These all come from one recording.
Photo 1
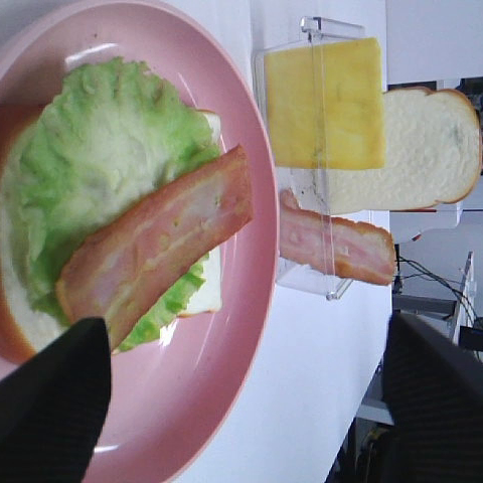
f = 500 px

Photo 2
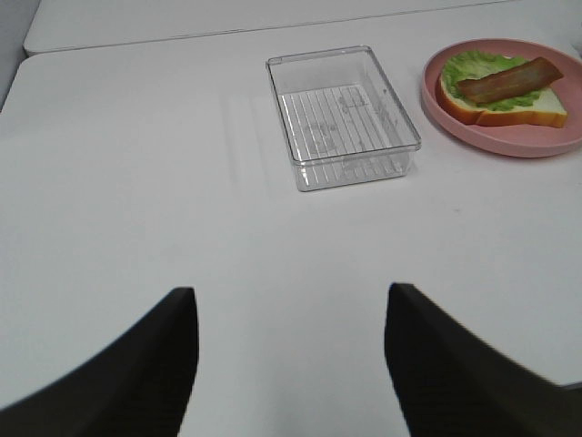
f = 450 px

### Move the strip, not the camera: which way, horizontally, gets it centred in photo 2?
left

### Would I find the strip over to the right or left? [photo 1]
left

